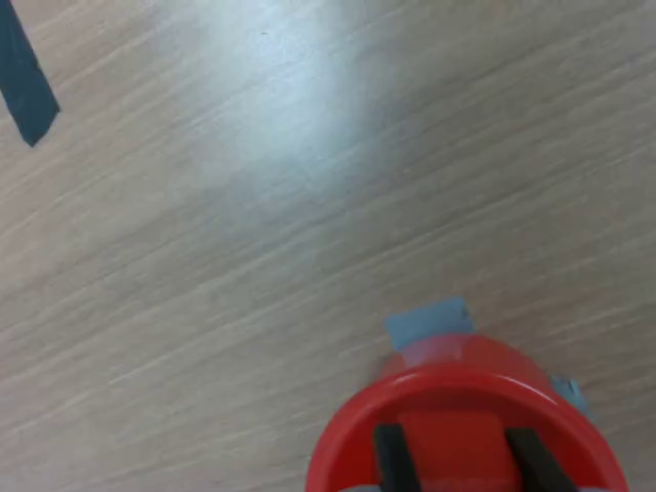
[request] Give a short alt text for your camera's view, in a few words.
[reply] Gripper over red container on wood-grain surface
[request] Report the depth value at the spot at (281,176). A rough figure will do.
[reply] 26 cm
[request] Estimate the distance that separates the red cup at (349,432) and the spot at (95,317). A rough figure will do.
[reply] 15 cm
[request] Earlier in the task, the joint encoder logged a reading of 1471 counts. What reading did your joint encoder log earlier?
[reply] The joint encoder logged 1471 counts.
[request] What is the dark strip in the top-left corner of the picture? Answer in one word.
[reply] Tape
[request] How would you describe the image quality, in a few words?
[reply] Slightly blurry, with glare near the top
[request] in the picture how much farther away the spot at (516,357) is than the red cup at (349,432)
A rough figure will do.
[reply] 4 cm
